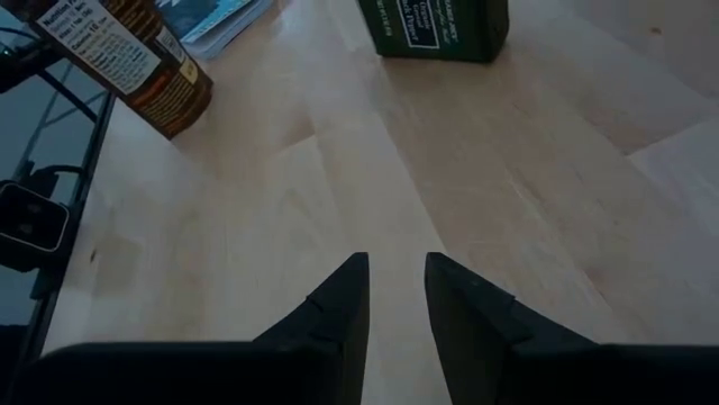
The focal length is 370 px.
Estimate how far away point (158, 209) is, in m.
0.26
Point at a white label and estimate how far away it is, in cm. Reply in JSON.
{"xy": [79, 21], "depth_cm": 23.3}
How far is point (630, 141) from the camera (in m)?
0.16
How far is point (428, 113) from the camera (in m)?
0.21
